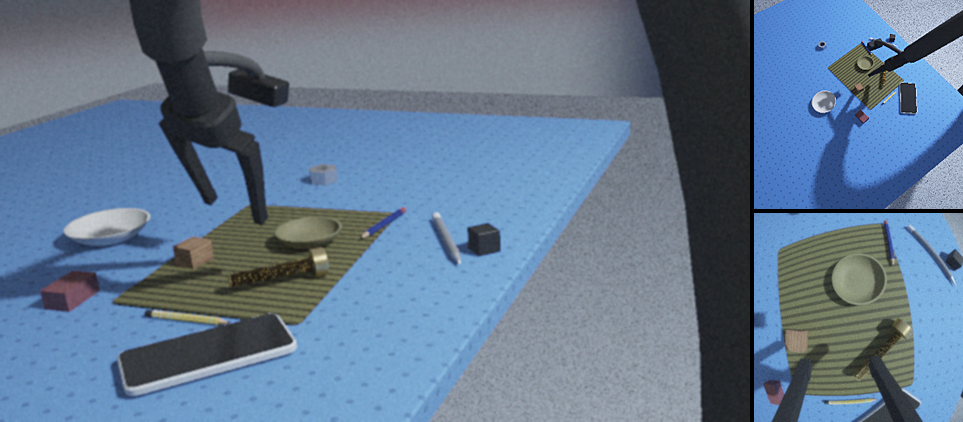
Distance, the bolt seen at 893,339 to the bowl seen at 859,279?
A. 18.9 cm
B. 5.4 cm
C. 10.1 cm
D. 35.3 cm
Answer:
C
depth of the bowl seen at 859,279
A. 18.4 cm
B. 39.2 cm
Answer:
A
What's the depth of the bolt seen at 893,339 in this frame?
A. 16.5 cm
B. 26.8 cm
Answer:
A
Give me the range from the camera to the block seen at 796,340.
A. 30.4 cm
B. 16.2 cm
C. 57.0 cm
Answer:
B
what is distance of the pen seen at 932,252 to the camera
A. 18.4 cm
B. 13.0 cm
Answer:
A
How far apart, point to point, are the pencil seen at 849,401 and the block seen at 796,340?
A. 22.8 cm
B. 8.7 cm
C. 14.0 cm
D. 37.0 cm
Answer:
C
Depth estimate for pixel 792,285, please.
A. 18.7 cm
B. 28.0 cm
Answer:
A
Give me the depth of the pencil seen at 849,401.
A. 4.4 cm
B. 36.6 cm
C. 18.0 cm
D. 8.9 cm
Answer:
C
